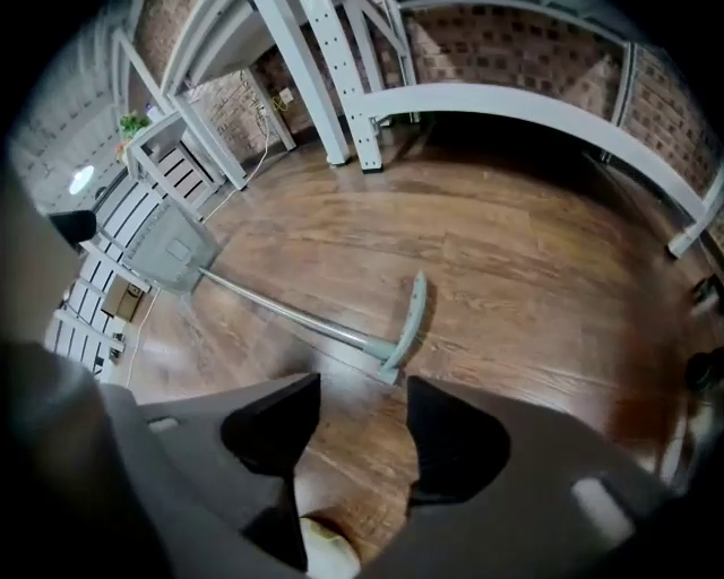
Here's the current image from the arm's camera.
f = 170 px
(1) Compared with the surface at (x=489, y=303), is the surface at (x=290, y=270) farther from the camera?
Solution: yes
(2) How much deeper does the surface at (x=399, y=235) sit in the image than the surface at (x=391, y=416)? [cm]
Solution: 11.5 cm
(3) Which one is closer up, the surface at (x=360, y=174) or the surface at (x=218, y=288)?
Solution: the surface at (x=218, y=288)
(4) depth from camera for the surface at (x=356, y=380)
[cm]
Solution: 17.2 cm
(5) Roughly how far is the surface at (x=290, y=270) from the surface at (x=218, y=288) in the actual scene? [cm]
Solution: 22.8 cm
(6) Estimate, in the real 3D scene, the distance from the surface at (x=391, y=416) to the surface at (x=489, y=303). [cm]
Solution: 16.4 cm
